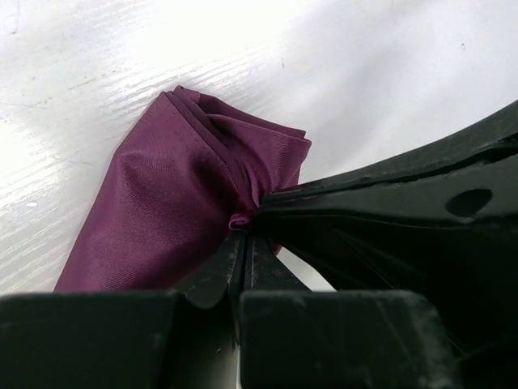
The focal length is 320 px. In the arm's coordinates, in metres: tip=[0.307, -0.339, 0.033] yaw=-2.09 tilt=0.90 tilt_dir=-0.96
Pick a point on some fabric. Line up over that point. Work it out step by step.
Fabric: pixel (191, 173)
Where the gripper would land: (248, 233)
Gap right in the image ≈ -0.028 m
Gap up in the image ≈ 0.028 m
Image right, in the arm's axes = (cos(yaw), sin(yaw)) = (cos(-2.09), sin(-2.09)) = (-0.496, -0.868)
Image up, in the arm's axes = (-sin(yaw), cos(yaw)) = (0.868, -0.496)
Move = gap right * image right + gap up * image up = -0.028 * (-0.496, -0.868) + 0.028 * (0.868, -0.496) = (0.038, 0.010) m
New position = tip + move = (0.307, -0.339) + (0.038, 0.010) = (0.345, -0.329) m
Distance to move = sqrt(0.038^2 + 0.010^2) = 0.039 m
Already lined up (within 0.02 m)? 0.039 >= 0.02, so no
